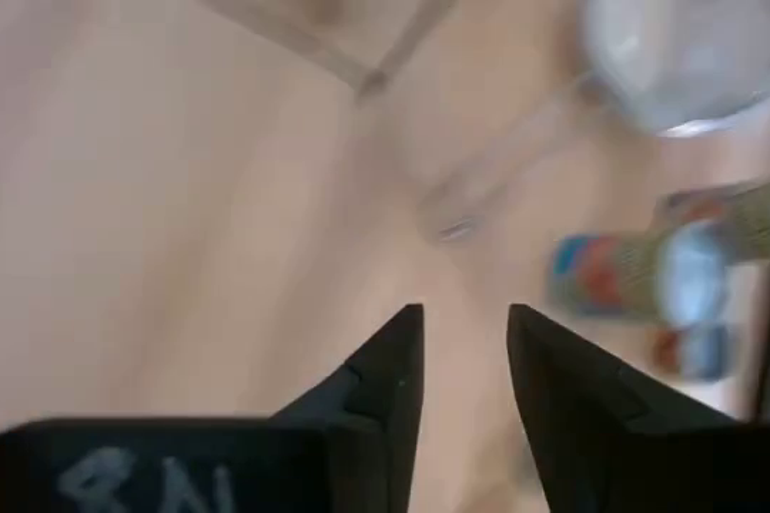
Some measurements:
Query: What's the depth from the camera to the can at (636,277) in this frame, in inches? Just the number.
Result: 11.4
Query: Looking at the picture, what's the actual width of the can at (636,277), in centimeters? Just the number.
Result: 5.5
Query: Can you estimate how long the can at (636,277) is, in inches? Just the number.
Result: 4.6
